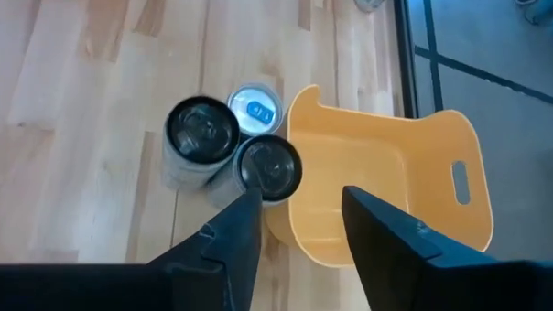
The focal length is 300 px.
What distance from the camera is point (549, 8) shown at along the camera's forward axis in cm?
238.6

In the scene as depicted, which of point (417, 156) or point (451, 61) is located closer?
point (417, 156)

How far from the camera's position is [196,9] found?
0.415 m

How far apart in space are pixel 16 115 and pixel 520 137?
2.650m

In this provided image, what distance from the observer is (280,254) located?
377 mm

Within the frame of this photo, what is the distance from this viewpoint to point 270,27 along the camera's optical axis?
1.485 feet

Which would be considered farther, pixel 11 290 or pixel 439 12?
pixel 439 12

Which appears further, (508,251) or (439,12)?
(439,12)

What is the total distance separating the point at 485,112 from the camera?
1.967 metres

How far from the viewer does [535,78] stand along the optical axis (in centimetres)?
230.9

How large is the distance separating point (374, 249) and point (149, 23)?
1.349 ft

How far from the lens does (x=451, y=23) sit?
6.773 feet

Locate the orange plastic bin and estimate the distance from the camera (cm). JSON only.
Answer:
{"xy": [392, 190], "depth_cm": 45.3}

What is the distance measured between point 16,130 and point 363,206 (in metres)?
0.369

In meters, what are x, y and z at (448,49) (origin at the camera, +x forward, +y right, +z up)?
(1.974, 1.168, 0.719)

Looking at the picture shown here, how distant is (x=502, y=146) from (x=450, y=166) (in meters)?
1.995

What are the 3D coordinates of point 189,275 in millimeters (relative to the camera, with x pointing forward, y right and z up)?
(40, -12, -16)

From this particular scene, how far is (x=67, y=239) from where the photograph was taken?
0.301 meters
